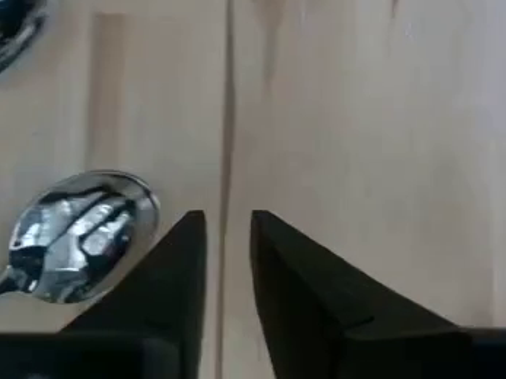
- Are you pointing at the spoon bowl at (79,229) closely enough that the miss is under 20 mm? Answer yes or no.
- No.
